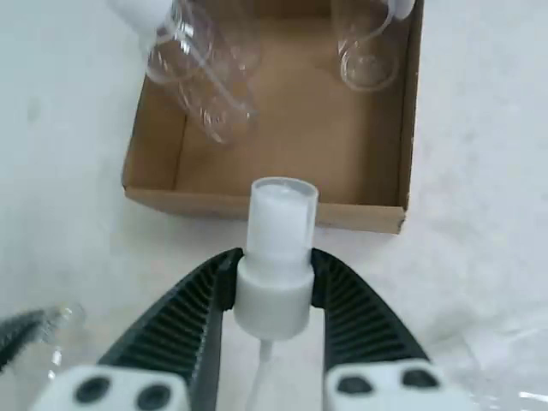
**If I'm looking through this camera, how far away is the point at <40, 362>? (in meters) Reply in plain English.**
The estimated depth of the point at <40, 362> from the camera is 0.242 m.

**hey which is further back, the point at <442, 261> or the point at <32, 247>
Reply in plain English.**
Between the point at <442, 261> and the point at <32, 247>, the object deeper in the scene is the point at <32, 247>.

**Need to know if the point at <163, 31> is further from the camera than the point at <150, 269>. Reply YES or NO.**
NO

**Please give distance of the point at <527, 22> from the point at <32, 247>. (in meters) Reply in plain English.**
Going straight from the point at <527, 22> to the point at <32, 247> covers 0.364 m.

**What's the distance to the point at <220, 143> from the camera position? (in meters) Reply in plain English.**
The point at <220, 143> has a depth from the camera of 0.264 m.

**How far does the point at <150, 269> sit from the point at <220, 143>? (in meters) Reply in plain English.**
distance from the point at <220, 143> to the point at <150, 269> is roughly 0.096 m

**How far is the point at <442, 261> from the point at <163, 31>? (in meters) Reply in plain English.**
The estimated distance from the point at <163, 31> to the point at <442, 261> is 0.190 m.

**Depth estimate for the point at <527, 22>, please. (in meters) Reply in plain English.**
The point at <527, 22> has a depth from the camera of 0.250 m.

